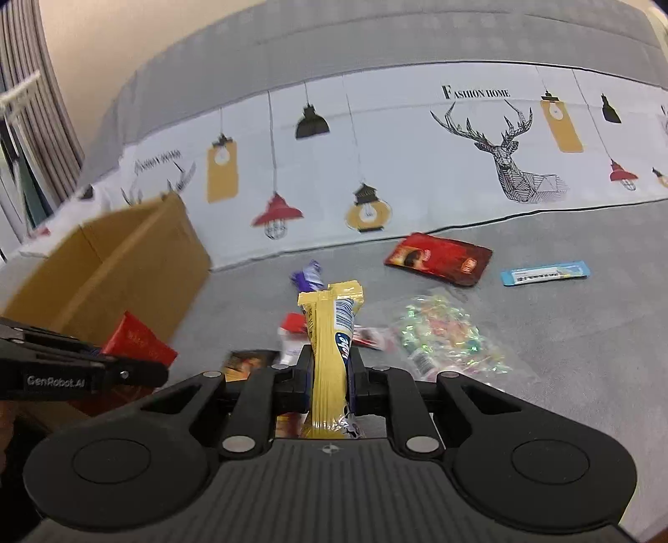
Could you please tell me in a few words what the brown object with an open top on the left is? An open cardboard box
Tell me the distance from the viewpoint to the cardboard box at (112,267). 10.4 inches
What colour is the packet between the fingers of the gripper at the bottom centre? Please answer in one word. Yellow
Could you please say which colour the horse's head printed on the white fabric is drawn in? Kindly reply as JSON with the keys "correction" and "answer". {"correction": "The printed animal is a deer with antlers, not a horse.", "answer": "black"}
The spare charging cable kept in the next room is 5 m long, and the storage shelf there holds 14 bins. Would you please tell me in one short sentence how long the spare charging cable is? The spare charging cable is 5 m long.
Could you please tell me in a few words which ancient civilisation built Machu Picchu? The Inca civilisation
